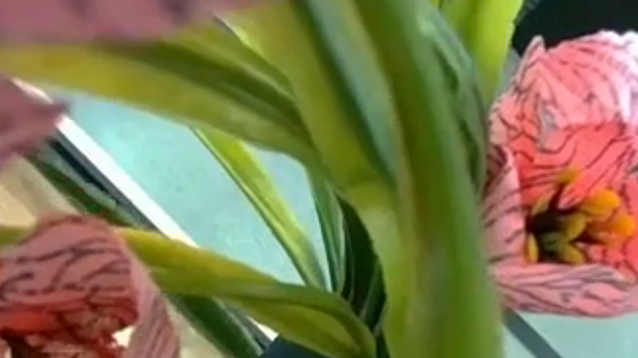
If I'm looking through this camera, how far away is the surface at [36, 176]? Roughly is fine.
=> ~38 centimeters.
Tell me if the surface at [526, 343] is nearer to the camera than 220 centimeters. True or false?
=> True.
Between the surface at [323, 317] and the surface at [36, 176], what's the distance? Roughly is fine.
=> ~33 centimeters.
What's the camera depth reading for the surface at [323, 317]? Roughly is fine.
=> ~10 centimeters.
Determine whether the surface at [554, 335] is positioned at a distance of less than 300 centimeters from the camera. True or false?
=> True.
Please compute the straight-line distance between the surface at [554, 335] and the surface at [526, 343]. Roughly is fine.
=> ~11 centimeters.
